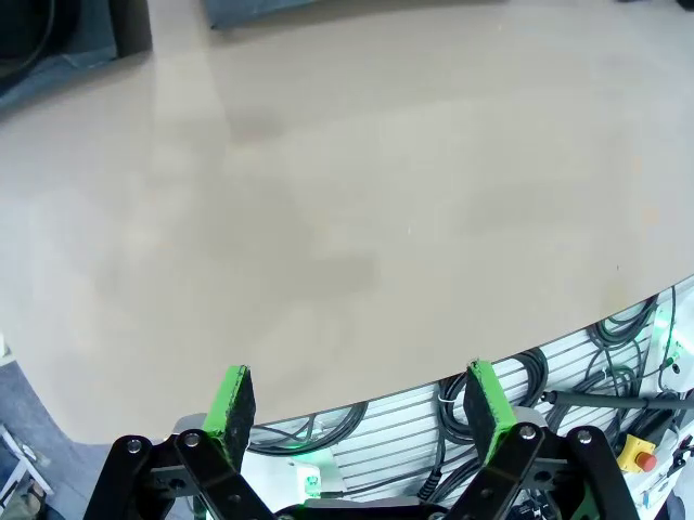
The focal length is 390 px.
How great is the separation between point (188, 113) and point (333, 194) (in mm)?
115

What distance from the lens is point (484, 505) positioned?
6.9cm

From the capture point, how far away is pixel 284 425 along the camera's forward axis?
1.612 feet

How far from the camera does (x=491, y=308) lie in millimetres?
313

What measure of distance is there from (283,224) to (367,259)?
65 millimetres

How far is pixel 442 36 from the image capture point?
0.237 meters

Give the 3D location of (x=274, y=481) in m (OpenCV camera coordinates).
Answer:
(-0.097, 0.299, 0.473)

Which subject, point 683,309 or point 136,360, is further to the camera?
point 683,309

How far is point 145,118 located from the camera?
23.2 centimetres

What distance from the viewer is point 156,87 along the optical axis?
226 millimetres

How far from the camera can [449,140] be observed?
0.862 feet

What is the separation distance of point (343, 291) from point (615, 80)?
11.81 inches

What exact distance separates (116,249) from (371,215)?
192mm

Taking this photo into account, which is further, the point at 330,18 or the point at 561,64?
the point at 561,64

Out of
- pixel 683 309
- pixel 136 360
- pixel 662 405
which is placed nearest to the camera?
pixel 136 360

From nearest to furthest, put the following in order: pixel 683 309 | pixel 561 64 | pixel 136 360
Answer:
1. pixel 561 64
2. pixel 136 360
3. pixel 683 309

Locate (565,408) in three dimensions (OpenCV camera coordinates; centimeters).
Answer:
(36.5, 24.3, 55.1)

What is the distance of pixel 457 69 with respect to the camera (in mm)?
246

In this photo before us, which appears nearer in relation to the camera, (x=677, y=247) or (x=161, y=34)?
(x=161, y=34)

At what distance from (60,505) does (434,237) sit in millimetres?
2580

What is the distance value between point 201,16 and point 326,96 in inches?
4.14

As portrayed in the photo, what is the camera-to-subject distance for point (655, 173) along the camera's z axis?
291mm

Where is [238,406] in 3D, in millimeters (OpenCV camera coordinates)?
(-35, 47, 119)
